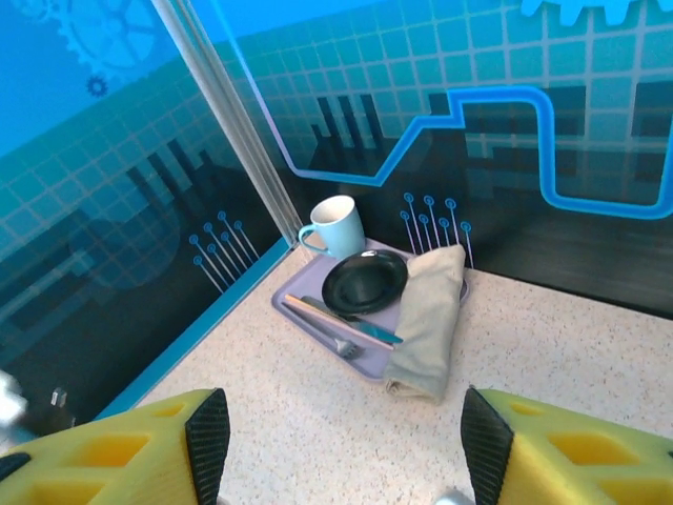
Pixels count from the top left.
farther from lens, the tan napkin located at (416, 368) or the black plate located at (368, 281) = The black plate.
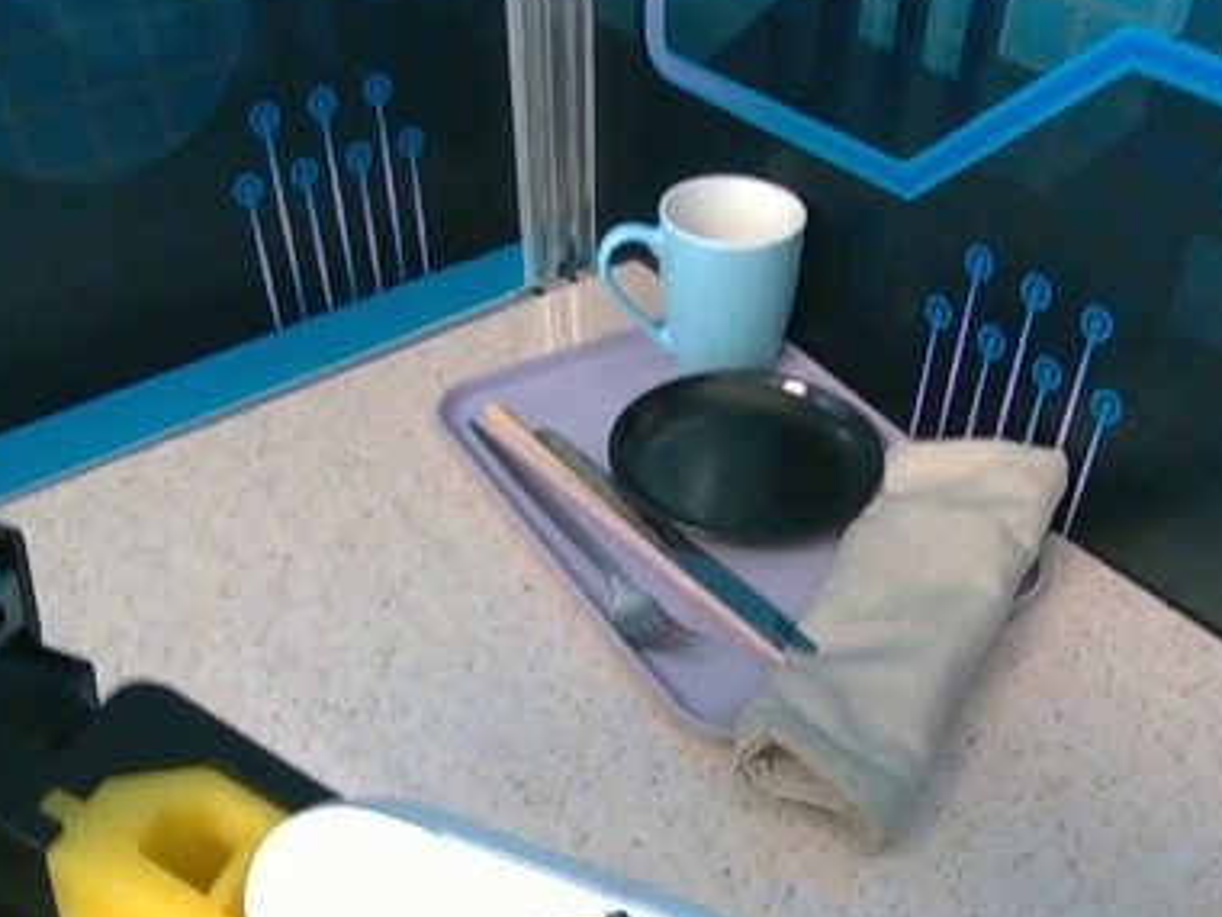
farther from lens, the tray located at (577, 390) or the cloth located at (840, 735) = The tray.
